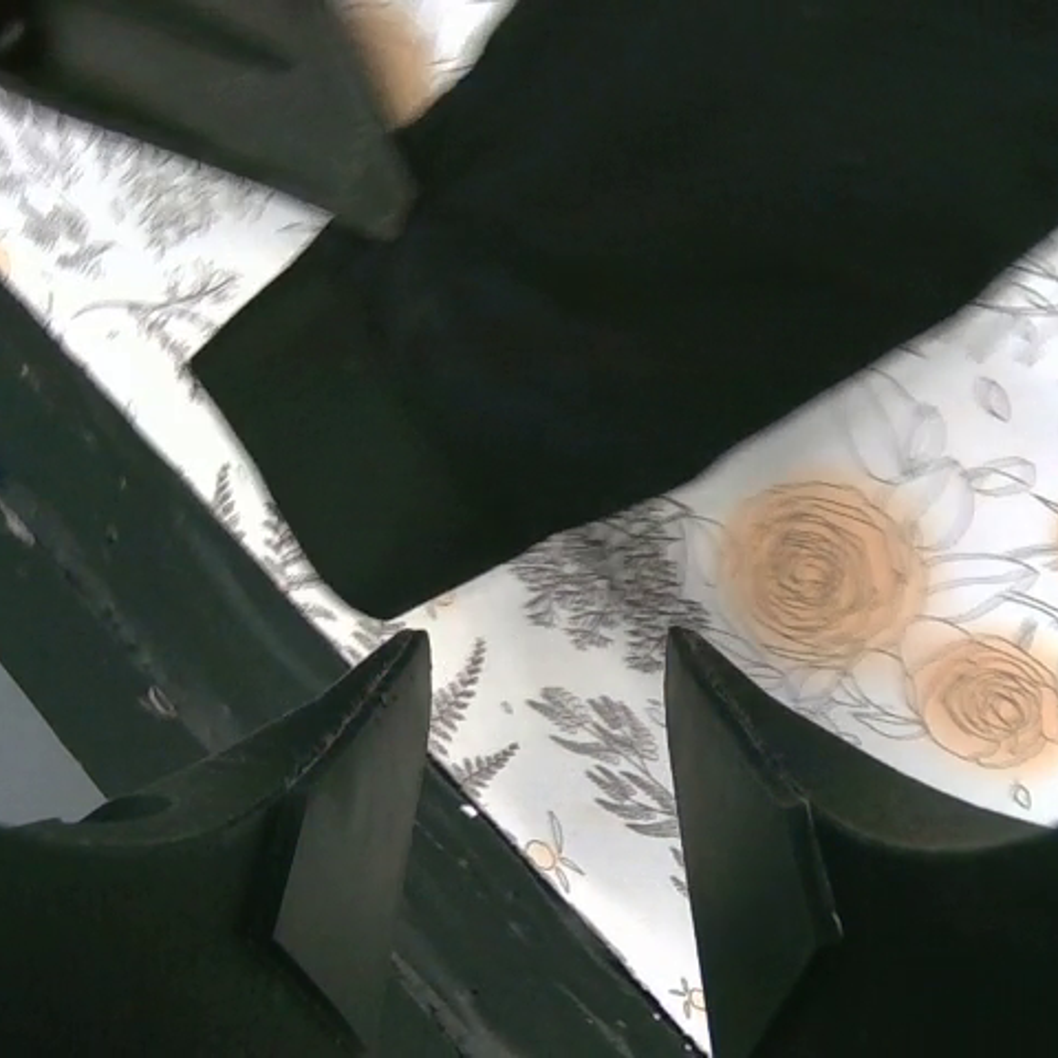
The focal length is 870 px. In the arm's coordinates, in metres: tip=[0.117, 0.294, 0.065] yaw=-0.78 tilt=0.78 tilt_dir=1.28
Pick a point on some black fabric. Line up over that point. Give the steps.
Black fabric: at (693, 208)
Spot straight below the gripper: (643, 582)
Gap right in the image ≈ 0.015 m
Gap up in the image ≈ 0.076 m
Image right, in the arm's axes = (cos(yaw), sin(yaw)) = (cos(-0.78), sin(-0.78)) = (0.711, -0.703)
Image up, in the arm's axes = (-sin(yaw), cos(yaw)) = (0.703, 0.711)
Move = gap right × image right + gap up × image up = 0.015 × (0.711, -0.703) + 0.076 × (0.703, 0.711) = (0.064, 0.043) m
New position = tip + move = (0.117, 0.294) + (0.064, 0.043) = (0.181, 0.337) m
Length of the move = √(0.064² + 0.043²) = 0.077 m
Lined up to begin with (within 0.02 m)? 0.077 ≥ 0.02, so no
